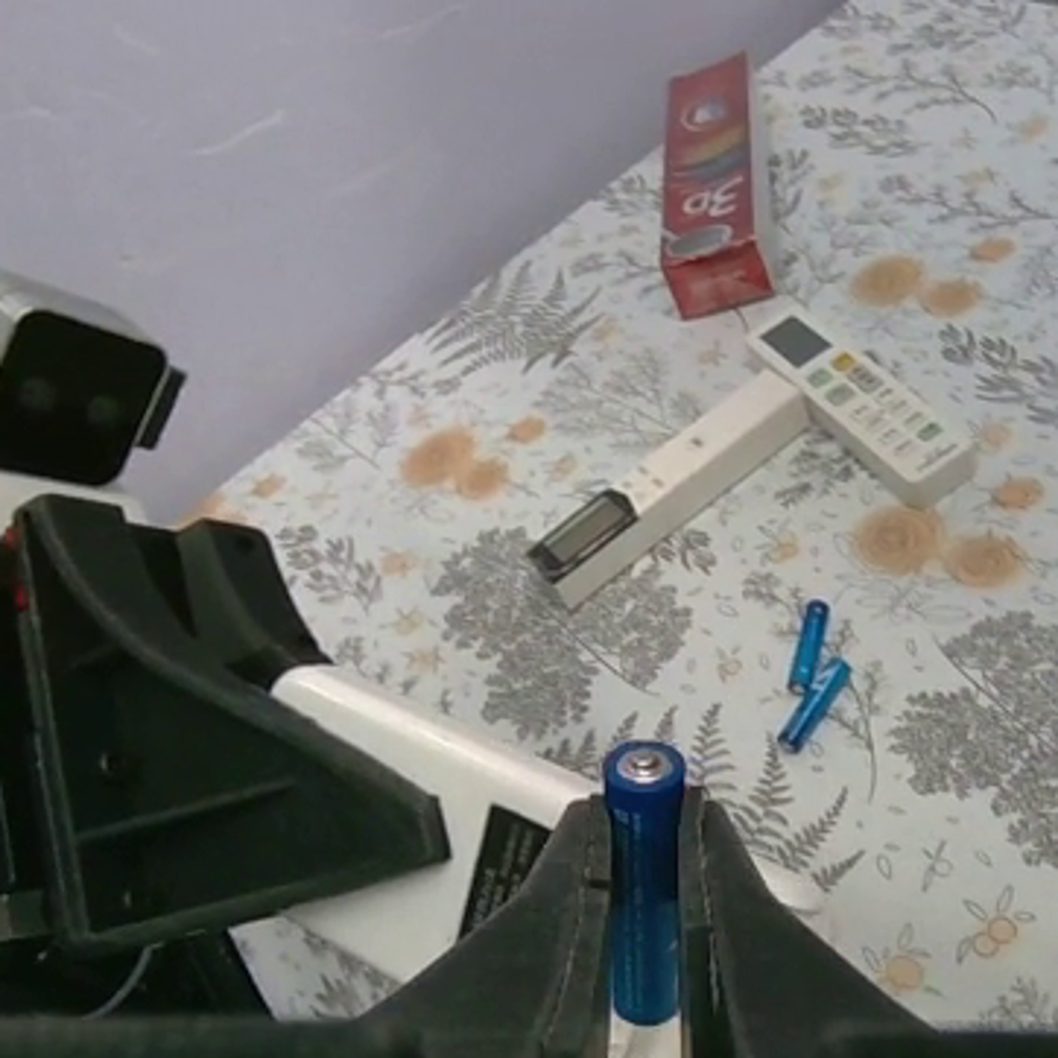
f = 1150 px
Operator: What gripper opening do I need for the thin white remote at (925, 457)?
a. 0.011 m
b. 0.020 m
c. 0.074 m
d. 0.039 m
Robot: d. 0.039 m
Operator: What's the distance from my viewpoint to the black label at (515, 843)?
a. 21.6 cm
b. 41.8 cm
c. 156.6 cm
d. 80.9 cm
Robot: a. 21.6 cm
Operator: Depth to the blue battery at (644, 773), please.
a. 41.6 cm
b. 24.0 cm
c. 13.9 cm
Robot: c. 13.9 cm
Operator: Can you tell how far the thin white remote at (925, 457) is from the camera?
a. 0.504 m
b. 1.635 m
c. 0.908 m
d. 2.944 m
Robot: a. 0.504 m
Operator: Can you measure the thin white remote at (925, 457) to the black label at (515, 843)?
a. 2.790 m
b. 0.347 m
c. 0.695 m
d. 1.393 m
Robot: b. 0.347 m
